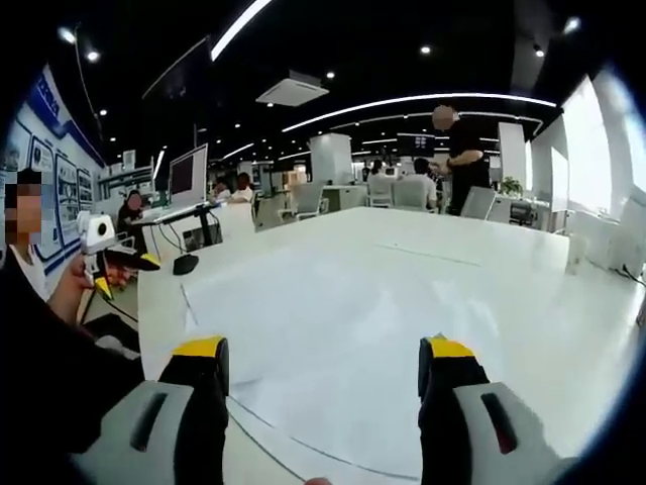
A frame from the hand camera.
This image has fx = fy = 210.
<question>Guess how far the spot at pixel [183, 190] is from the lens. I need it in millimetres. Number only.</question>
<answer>781</answer>
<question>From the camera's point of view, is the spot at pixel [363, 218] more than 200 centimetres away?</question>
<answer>no</answer>
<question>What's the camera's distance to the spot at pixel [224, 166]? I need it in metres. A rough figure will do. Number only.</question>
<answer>5.01</answer>
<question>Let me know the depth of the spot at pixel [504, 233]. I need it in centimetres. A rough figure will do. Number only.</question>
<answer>57</answer>
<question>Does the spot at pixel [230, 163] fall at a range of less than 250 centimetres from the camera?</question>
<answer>no</answer>
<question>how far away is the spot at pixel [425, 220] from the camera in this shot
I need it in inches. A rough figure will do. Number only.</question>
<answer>32</answer>
